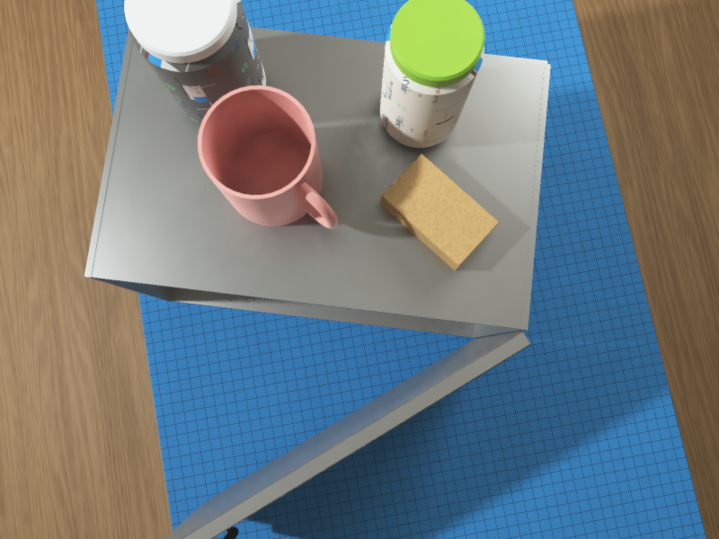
Input: In three-dimensional space, how far apart are the mug at (x=264, y=156) and the box at (x=438, y=212)? Reply in plain English.
Output: Going straight from the mug at (x=264, y=156) to the box at (x=438, y=212) covers 16.9 centimeters.
Input: farther from camera: the box at (x=438, y=212) or the spot at (x=95, y=467)? Reply in plain English.
Output: Of the box at (x=438, y=212) and the spot at (x=95, y=467), the camera is farther from the spot at (x=95, y=467).
Input: Which of the mug at (x=264, y=156) and the jar at (x=430, y=69) is at the greater distance from the camera? Reply in plain English.
Output: Between the mug at (x=264, y=156) and the jar at (x=430, y=69), the greater distance from the camera belongs to the mug.
Input: From this vantage point, how far off is the spot at (x=442, y=366)? Reply in plain English.
Output: In camera coordinates, the spot at (x=442, y=366) has a depth of 70.9 centimeters.
Input: How much more remote from the camera is the spot at (x=75, y=317) than the spot at (x=342, y=78)? Reply in plain English.
Output: The spot at (x=75, y=317) is farther from the camera than the spot at (x=342, y=78) by 83.9 centimeters.
Input: what is distance of the spot at (x=210, y=305) to the camera
Reply in plain English.
Output: The estimated depth of the spot at (x=210, y=305) from the camera is 84.2 centimeters.
Input: Please report the distance between the lens and the spot at (x=420, y=346). Reply in plain English.
Output: The spot at (x=420, y=346) is at a depth of 83.8 centimeters.
